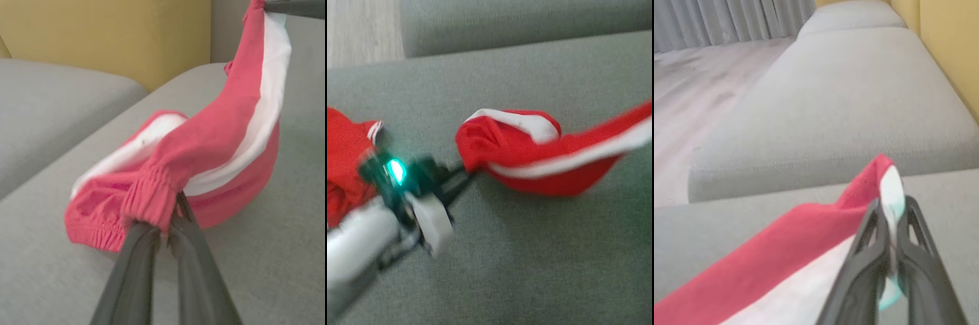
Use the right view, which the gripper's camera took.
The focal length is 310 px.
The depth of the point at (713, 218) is 39 cm.
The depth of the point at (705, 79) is 248 cm.
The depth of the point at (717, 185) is 57 cm.
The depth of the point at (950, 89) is 68 cm.
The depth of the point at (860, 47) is 105 cm.
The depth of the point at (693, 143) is 154 cm.
